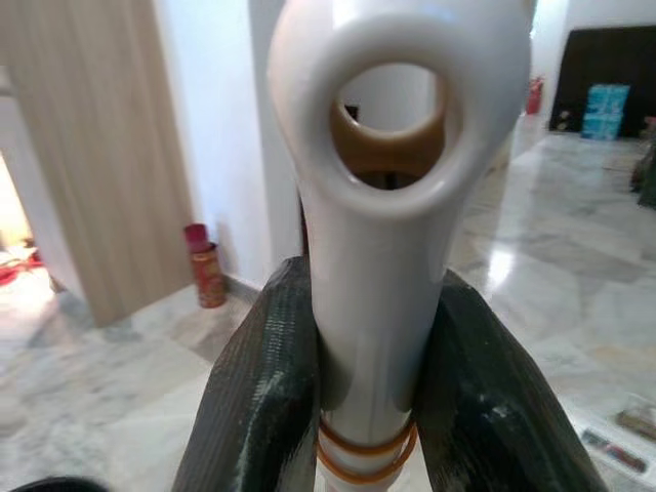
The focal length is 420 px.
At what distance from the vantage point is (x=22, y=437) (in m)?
0.995

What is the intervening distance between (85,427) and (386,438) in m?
1.183

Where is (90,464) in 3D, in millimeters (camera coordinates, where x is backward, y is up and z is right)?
(-932, -495, -546)

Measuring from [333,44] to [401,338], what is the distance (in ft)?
0.151

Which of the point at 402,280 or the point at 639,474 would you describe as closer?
the point at 402,280

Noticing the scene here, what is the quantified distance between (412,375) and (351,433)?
0.065 ft

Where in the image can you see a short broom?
(382,195)

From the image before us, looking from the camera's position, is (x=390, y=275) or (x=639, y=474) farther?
(x=639, y=474)

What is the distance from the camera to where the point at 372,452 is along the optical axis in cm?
8.6

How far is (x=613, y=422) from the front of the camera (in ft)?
3.238

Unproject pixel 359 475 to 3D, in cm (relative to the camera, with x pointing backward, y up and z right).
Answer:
(-9.0, -5.0, 0.6)

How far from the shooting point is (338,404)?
7.6 cm

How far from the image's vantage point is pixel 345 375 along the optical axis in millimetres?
71

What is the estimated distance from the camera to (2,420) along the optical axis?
1035mm

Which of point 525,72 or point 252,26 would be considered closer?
point 525,72

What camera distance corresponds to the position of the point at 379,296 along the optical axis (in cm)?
6.0

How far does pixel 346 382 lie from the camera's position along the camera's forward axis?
0.072m
